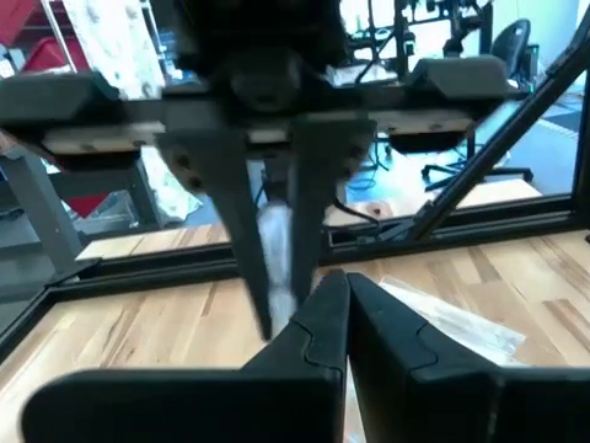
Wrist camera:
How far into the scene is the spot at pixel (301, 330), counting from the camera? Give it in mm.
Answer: 71mm.
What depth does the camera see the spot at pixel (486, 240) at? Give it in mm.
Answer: 503mm.
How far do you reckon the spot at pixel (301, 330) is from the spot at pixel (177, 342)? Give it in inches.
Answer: 16.3in.
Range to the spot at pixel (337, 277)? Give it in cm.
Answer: 10.0cm.
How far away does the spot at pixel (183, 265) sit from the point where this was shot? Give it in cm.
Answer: 57.5cm.
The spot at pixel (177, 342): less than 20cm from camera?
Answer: No.
